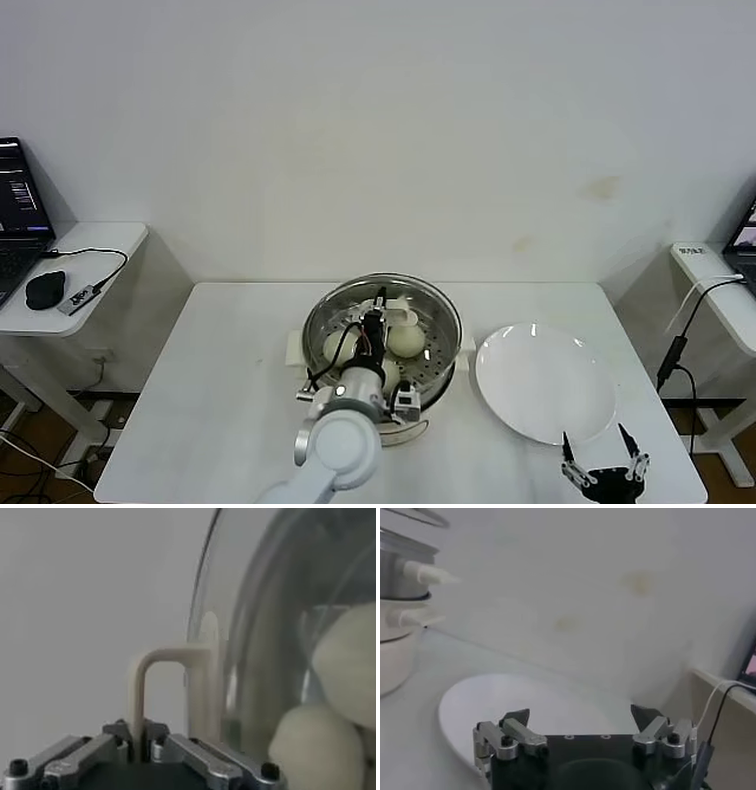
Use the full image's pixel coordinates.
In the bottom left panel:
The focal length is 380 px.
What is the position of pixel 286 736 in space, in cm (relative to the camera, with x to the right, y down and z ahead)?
(6.7, 6.2, 28.9)

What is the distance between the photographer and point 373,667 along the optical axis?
0.216m

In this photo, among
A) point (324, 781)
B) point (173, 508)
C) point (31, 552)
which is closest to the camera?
point (324, 781)

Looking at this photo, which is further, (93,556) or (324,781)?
(93,556)

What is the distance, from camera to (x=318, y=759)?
27.0 centimetres

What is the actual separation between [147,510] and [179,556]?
78 millimetres

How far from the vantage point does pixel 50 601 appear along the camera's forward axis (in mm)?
516

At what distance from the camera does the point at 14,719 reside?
511mm

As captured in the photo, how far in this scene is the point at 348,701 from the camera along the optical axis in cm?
22.9

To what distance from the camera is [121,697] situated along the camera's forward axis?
538 millimetres

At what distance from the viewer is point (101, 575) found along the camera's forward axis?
1.729ft

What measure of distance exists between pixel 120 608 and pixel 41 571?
4.86 inches

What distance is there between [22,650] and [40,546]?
148 mm

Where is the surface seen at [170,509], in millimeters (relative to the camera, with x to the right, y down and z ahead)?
(-27, -199, 542)

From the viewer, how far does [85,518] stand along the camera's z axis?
515mm

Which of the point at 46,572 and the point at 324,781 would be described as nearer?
the point at 324,781

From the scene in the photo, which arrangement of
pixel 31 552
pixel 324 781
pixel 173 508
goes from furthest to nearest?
pixel 173 508
pixel 31 552
pixel 324 781

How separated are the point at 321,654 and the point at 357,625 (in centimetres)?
3.5

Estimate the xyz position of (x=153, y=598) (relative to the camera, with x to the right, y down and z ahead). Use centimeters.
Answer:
(-5.1, -7.2, 54.6)

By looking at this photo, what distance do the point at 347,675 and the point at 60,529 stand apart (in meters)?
0.428

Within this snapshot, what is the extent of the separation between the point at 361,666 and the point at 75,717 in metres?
0.410

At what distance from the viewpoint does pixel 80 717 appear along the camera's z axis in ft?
1.746
